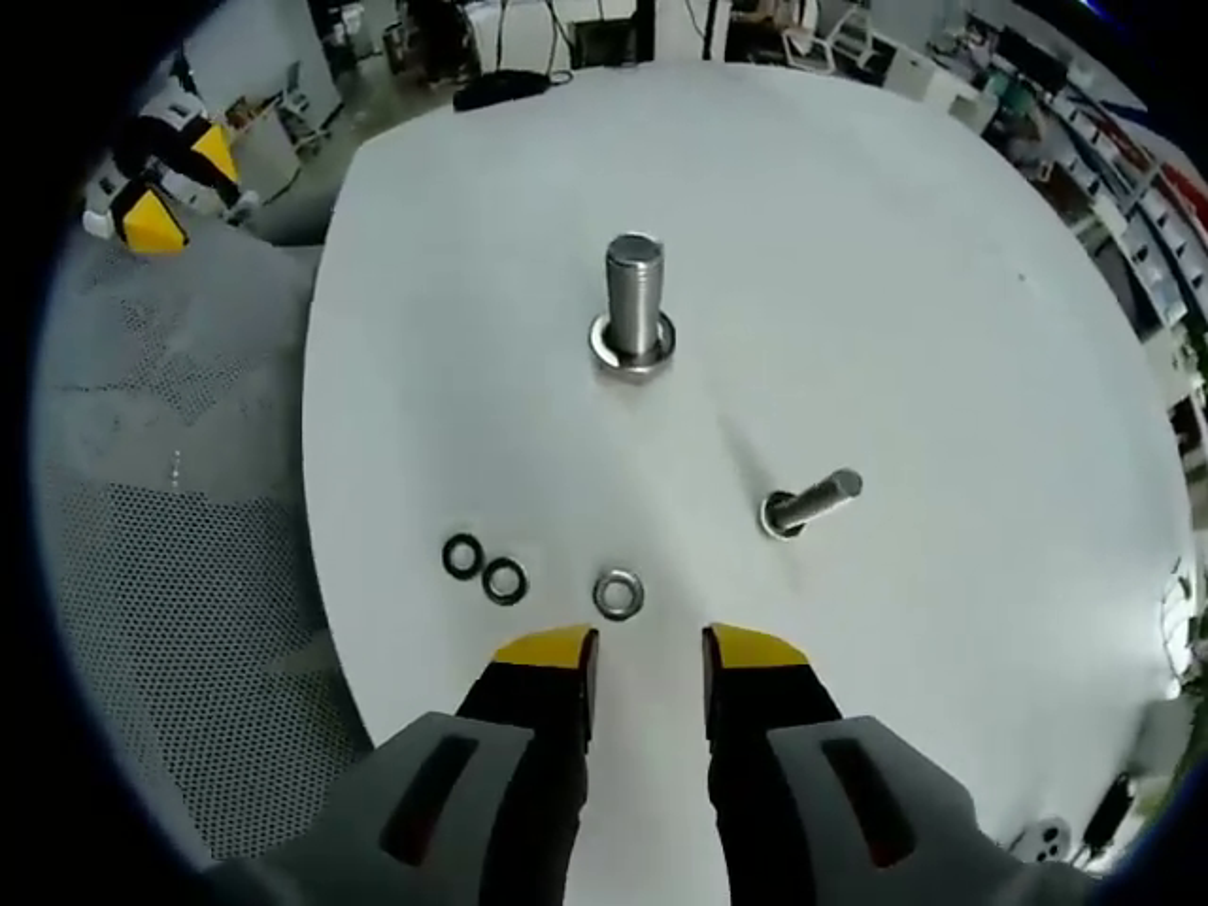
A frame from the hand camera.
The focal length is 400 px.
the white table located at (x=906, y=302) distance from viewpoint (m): 0.197
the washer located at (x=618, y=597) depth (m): 0.146
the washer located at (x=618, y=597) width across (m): 0.019
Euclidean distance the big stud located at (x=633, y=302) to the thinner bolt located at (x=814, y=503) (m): 0.090
